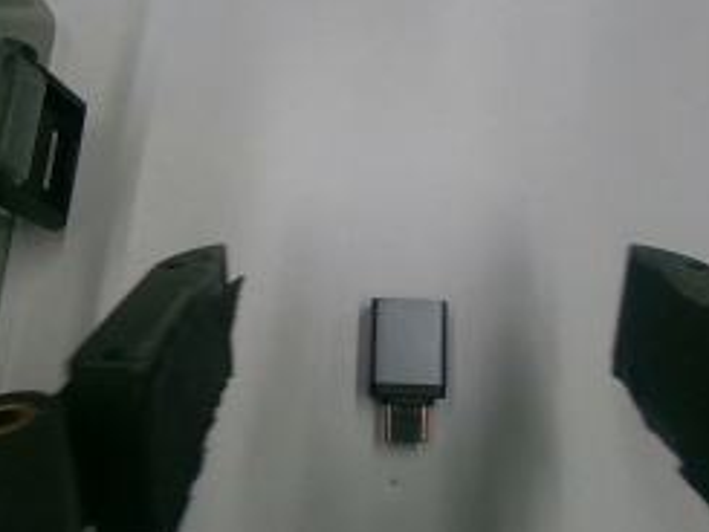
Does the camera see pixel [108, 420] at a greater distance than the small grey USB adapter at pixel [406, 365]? Nope
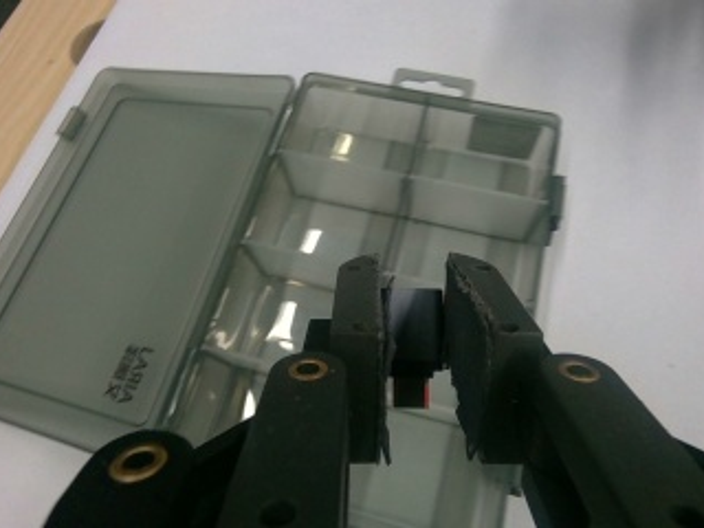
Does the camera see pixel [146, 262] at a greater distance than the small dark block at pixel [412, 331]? Yep
